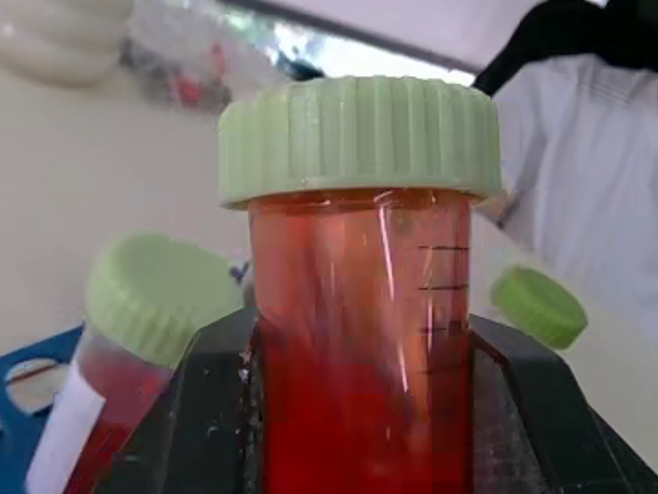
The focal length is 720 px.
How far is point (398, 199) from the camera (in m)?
0.082
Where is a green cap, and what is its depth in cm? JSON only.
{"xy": [369, 132], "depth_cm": 7.9}
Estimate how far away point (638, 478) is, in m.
0.066
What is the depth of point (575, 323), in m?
0.252
